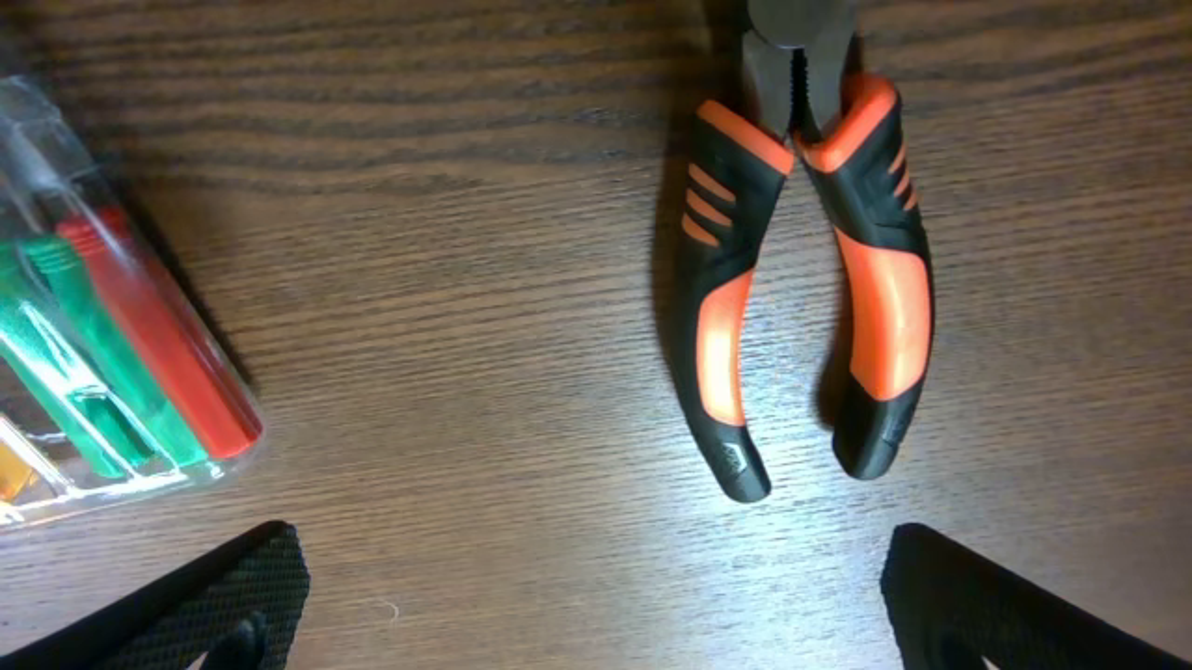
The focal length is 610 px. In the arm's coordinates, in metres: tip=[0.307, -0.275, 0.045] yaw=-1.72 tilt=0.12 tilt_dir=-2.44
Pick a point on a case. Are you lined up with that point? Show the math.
Case: at (94, 354)
Spot straight below the gripper: (571, 371)
Error right in the image ≈ -0.094 m
Error up in the image ≈ 0.015 m
Image right, in the arm's axes = (cos(yaw), sin(yaw)) = (cos(-1.72), sin(-1.72)) = (-0.149, -0.989)
Image up, in the arm's axes = (-sin(yaw), cos(yaw)) = (0.989, -0.149)
Move = error right · image right + error up · image up = -0.094 · (-0.149, -0.989) + 0.015 · (0.989, -0.149) = (0.029, 0.091) m
Goal = tip + move = (0.307, -0.275) + (0.029, 0.091) = (0.336, -0.184) m
Length of the move = √(0.029² + 0.091²) = 0.096 m
Lined up (within 0.02 m)? 0.096 ≥ 0.02, so no
